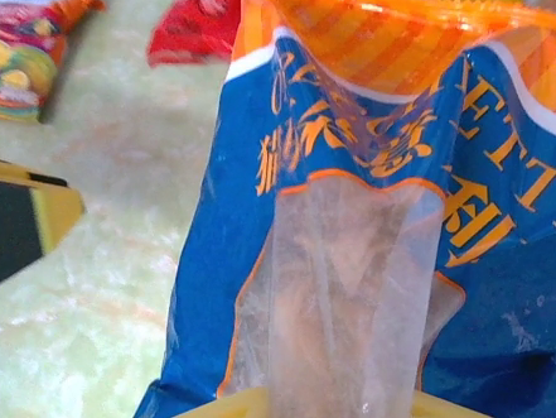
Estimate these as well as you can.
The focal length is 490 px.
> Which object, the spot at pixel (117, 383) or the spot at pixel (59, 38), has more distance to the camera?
spot at pixel (59, 38)
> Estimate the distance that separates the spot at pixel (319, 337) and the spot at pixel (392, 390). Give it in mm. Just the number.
14
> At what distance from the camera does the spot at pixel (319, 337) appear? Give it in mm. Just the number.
78
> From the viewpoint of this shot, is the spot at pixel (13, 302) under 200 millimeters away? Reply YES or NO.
NO.
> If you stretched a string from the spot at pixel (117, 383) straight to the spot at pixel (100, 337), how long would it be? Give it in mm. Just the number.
40
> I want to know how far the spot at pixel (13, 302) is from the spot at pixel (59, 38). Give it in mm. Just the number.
253
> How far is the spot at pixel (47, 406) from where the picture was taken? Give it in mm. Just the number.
392
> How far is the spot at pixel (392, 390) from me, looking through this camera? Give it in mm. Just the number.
71
